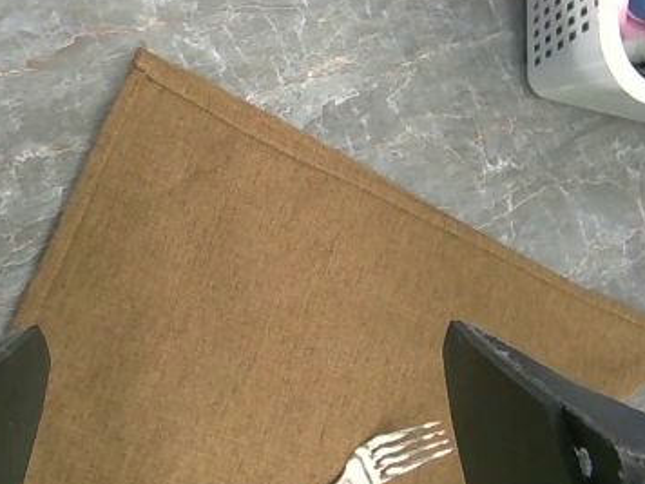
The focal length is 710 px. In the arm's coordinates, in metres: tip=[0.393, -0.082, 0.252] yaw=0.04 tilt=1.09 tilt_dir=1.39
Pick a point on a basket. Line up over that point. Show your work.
Basket: pixel (577, 58)
Where the gripper would land: (72, 361)
Offset right in the picture ≈ 0.290 m
Offset up in the picture ≈ 0.187 m
Picture right, in the arm's axes = (cos(yaw), sin(yaw)) = (cos(0.04), sin(0.04)) = (0.999, 0.040)
Picture up, in the arm's axes = (-sin(yaw), cos(yaw)) = (-0.040, 0.999)
Move = offset right * picture right + offset up * picture up = 0.290 * (0.999, 0.040) + 0.187 * (-0.040, 0.999) = (0.282, 0.198) m
New position = tip + move = (0.393, -0.082) + (0.282, 0.198) = (0.675, 0.116) m
Distance to move = sqrt(0.282^2 + 0.198^2) = 0.345 m
Already lined up (within 0.02 m)? 0.345 >= 0.02, so no
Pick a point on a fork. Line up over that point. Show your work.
Fork: pixel (388, 457)
Where the gripper would land: (72, 361)
Offset right in the picture ≈ 0.194 m
Offset up in the picture ≈ -0.058 m
Picture right, in the arm's axes = (cos(yaw), sin(yaw)) = (cos(0.04), sin(0.04)) = (0.999, 0.040)
Picture up, in the arm's axes = (-sin(yaw), cos(yaw)) = (-0.040, 0.999)
Move = offset right * picture right + offset up * picture up = 0.194 * (0.999, 0.040) + (-0.058) * (-0.040, 0.999) = (0.196, -0.050) m
New position = tip + move = (0.393, -0.082) + (0.196, -0.050) = (0.589, -0.132) m
Distance to move = sqrt(0.196^2 + (-0.050)^2) = 0.202 m
Already lined up (within 0.02 m)? 0.202 >= 0.02, so no
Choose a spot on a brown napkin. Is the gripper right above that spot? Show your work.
Brown napkin: pixel (243, 296)
Where the gripper would land: (72, 361)
Offset right in the picture ≈ 0.096 m
Offset up in the picture ≈ 0.038 m
Picture right, in the arm's axes = (cos(yaw), sin(yaw)) = (cos(0.04), sin(0.04)) = (0.999, 0.040)
Picture up, in the arm's axes = (-sin(yaw), cos(yaw)) = (-0.040, 0.999)
Move = offset right * picture right + offset up * picture up = 0.096 * (0.999, 0.040) + 0.038 * (-0.040, 0.999) = (0.094, 0.042) m
New position = tip + move = (0.393, -0.082) + (0.094, 0.042) = (0.487, -0.040) m
Distance to move = sqrt(0.094^2 + 0.042^2) = 0.103 m
Lined up (within 0.02 m)? 0.103 >= 0.02, so no
